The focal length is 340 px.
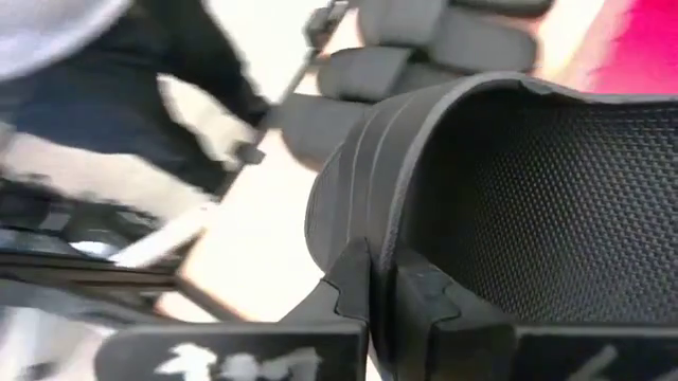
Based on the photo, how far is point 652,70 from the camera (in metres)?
0.464

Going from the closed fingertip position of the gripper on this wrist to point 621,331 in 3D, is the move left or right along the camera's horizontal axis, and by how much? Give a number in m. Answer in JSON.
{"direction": "right", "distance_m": 0.018}

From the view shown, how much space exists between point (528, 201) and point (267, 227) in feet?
1.304

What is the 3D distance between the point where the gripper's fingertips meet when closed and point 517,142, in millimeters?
80

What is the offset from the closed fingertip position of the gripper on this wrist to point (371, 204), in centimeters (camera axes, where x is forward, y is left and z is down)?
(-0.7, 0.1, -1.5)

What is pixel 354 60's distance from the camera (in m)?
0.513

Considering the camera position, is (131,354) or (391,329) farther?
(391,329)

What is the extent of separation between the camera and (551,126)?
0.441 feet

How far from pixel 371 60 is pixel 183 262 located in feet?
1.317

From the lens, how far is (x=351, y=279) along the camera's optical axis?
7.3 cm

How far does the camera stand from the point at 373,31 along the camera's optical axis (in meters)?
0.523

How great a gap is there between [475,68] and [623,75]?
0.202m

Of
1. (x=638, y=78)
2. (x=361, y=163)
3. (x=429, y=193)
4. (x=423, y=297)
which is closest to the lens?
(x=423, y=297)

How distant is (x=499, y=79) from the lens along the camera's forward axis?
0.100 m

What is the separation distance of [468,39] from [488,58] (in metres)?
0.045

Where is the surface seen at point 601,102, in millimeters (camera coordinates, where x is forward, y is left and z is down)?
(123, -95, -33)

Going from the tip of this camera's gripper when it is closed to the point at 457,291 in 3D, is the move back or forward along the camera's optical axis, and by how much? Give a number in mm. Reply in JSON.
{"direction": "back", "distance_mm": 41}

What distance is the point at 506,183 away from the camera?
14.7 cm

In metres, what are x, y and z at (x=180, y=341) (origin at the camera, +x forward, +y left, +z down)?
(0.034, 0.016, 0.015)

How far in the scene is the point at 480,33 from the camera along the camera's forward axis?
51.1 cm

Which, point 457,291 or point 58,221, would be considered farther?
point 58,221

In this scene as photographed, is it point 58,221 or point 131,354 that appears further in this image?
point 58,221

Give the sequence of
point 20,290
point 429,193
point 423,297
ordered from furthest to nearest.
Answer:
1. point 20,290
2. point 429,193
3. point 423,297

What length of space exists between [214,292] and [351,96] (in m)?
0.335

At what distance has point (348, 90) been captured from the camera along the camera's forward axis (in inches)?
19.16

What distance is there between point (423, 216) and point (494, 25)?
0.486 metres

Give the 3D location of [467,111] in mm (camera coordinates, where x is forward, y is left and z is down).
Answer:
(139, -52, -33)
